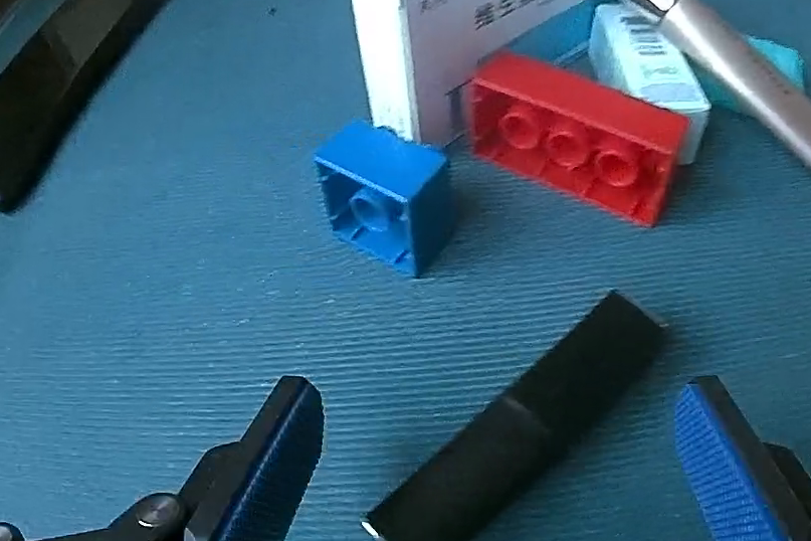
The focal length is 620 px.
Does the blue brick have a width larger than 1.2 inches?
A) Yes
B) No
A
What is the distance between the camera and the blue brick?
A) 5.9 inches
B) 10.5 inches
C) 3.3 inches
A
